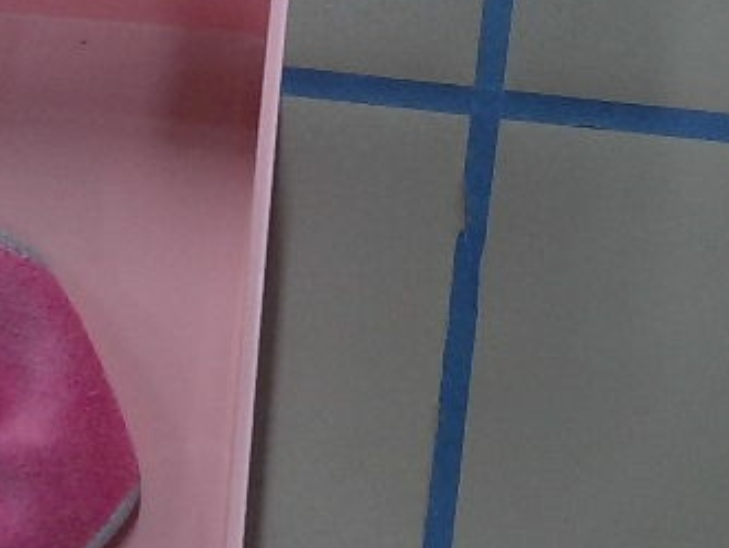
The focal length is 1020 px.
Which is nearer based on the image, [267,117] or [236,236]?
[267,117]

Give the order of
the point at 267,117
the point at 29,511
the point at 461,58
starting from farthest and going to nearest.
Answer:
1. the point at 461,58
2. the point at 29,511
3. the point at 267,117

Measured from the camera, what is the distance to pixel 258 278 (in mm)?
253

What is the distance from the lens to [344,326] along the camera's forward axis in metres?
0.36

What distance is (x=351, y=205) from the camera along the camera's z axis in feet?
1.16

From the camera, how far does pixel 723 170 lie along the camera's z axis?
357mm

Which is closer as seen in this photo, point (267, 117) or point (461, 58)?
point (267, 117)

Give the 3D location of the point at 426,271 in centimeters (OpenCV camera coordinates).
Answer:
(2.1, -0.1, 35.6)

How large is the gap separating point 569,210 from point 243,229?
0.11 metres

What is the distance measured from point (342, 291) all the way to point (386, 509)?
77 mm

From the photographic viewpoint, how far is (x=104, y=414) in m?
0.34

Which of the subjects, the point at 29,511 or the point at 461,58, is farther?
the point at 461,58

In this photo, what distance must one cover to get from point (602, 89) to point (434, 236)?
7.8 centimetres

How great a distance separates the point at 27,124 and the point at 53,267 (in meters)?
0.05

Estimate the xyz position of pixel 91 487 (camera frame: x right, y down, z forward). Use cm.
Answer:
(-9.0, 7.0, 33.7)

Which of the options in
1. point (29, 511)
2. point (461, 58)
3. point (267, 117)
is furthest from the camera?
point (461, 58)

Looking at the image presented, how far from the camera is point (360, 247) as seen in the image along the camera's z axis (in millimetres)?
355

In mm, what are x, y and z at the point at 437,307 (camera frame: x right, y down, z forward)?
(25, 11, 356)

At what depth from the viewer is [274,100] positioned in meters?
0.25

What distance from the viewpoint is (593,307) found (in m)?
0.36

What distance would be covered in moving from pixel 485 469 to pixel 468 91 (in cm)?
13.2

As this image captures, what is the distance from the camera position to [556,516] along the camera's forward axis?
36.0 centimetres

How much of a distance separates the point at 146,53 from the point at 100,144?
0.04 m
